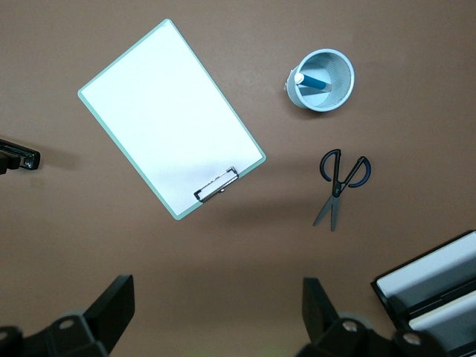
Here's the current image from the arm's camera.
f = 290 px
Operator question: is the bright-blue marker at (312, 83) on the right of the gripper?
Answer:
yes
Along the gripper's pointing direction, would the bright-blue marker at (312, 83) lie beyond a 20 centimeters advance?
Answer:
yes
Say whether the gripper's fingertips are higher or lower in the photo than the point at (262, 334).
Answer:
higher
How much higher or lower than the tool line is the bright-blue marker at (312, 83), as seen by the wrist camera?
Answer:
up by 17.6 centimeters
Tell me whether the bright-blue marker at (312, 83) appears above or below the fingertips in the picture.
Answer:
above
